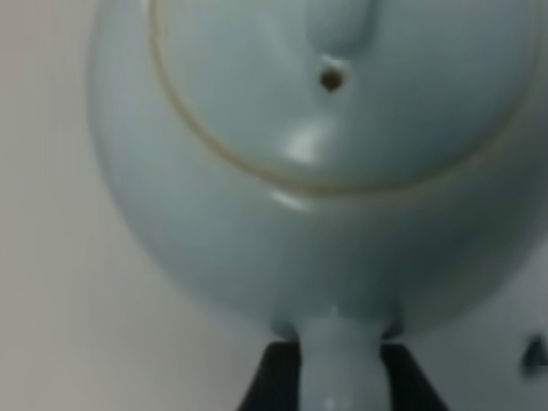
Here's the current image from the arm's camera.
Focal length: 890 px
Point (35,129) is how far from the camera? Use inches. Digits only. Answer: 12.8
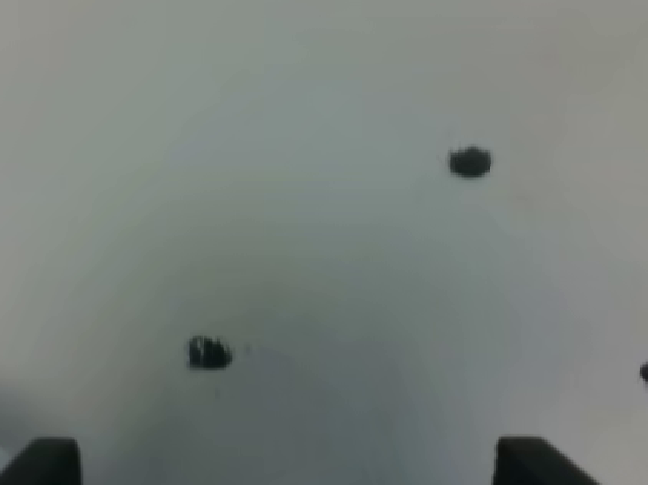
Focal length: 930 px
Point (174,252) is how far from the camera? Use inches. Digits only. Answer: 9.5
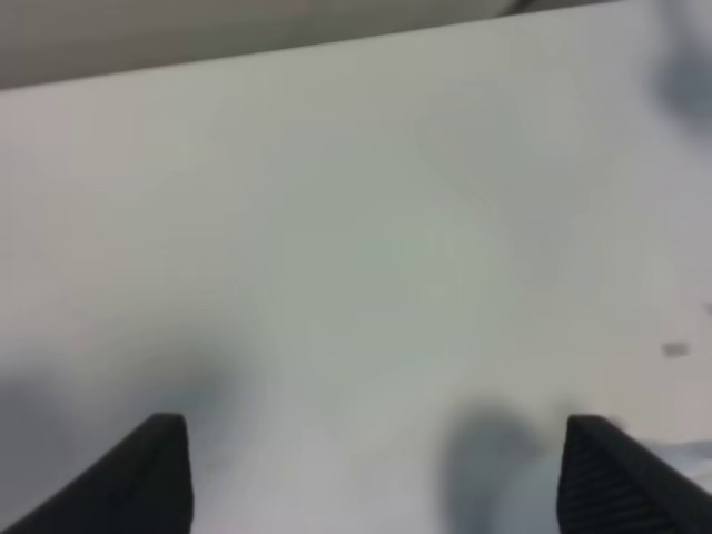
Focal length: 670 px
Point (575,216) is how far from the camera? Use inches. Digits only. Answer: 14.3
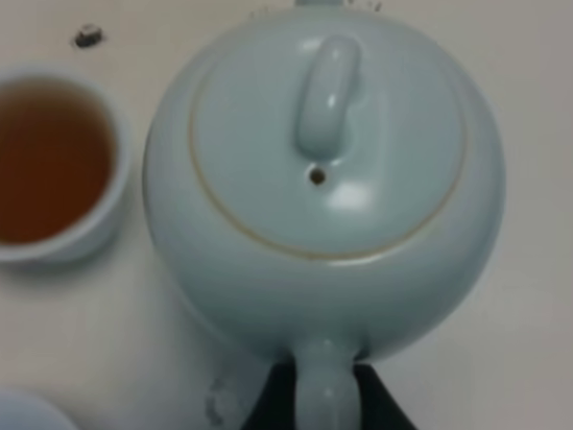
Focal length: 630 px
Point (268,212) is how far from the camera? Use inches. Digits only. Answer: 3.9
